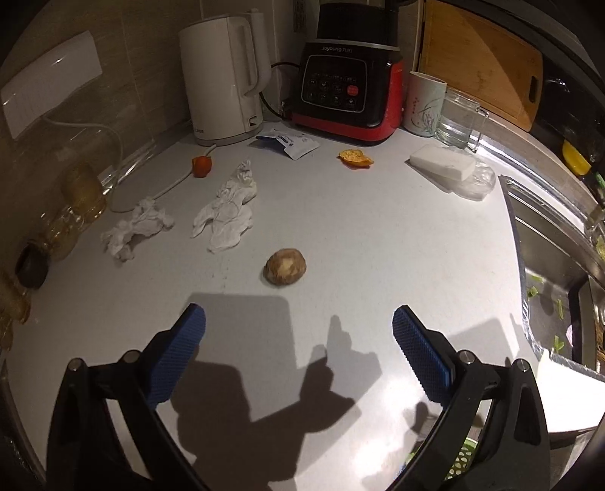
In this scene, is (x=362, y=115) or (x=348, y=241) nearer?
(x=348, y=241)

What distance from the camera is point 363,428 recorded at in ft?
0.43

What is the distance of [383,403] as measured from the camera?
14.3cm

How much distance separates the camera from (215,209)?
0.860 feet

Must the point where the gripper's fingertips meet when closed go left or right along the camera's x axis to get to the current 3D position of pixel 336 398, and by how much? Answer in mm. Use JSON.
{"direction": "right", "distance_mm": 29}

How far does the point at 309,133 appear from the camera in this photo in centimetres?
41.0

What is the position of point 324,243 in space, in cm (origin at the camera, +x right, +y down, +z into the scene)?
(2.8, -0.3, 24.4)

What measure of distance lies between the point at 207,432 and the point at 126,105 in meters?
0.52

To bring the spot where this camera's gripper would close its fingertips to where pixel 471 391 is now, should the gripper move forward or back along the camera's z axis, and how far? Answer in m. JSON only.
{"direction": "back", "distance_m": 0.084}

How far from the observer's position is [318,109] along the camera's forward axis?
367 mm

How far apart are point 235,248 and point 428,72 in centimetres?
66.8

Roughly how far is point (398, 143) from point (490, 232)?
0.24 meters

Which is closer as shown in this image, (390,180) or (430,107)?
(390,180)

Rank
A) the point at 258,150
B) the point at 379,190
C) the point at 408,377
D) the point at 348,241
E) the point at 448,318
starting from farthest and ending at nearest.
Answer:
1. the point at 258,150
2. the point at 379,190
3. the point at 348,241
4. the point at 448,318
5. the point at 408,377

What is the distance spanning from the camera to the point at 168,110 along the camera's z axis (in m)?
0.40

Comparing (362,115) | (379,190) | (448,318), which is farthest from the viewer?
(362,115)

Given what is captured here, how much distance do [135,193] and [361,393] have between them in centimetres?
42.6

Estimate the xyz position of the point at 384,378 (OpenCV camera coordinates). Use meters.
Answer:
(0.069, 0.107, 0.156)

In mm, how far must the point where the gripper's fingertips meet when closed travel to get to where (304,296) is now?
77

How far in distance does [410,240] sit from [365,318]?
0.11 meters

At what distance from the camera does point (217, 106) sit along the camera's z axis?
1.112 ft

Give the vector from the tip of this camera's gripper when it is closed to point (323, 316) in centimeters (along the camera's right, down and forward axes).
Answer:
(2.2, 2.6, 6.3)

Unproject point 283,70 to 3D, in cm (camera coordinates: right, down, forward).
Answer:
(-3.1, -36.4, 38.5)

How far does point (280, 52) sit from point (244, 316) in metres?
0.48

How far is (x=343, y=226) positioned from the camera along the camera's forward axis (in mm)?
258

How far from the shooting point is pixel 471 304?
0.617 ft

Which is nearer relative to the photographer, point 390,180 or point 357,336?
point 357,336
